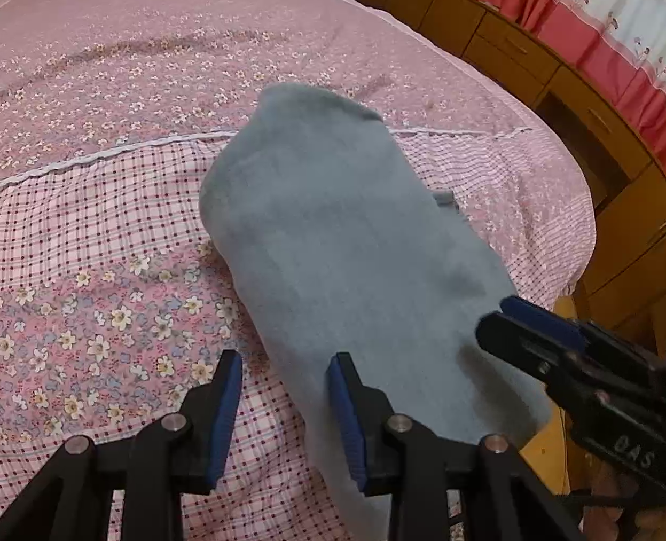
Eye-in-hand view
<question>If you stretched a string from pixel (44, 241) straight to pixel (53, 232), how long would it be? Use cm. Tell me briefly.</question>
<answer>Around 0.8 cm.</answer>
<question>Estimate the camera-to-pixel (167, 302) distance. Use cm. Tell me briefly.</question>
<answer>That's 14.3 cm.</answer>
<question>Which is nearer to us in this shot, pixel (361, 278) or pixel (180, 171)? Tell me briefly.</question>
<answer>Pixel (361, 278) sits closer.</answer>
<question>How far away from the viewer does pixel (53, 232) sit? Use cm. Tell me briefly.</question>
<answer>That's 13.1 cm.</answer>
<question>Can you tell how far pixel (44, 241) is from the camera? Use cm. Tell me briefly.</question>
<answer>I'd say 12.7 cm.</answer>
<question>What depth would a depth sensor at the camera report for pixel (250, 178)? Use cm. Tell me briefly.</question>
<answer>14.4 cm.</answer>
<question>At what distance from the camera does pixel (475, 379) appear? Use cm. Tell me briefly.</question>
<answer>I'd say 14.8 cm.</answer>
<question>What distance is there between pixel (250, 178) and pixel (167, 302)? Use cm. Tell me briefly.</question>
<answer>That's roughly 7.2 cm.</answer>
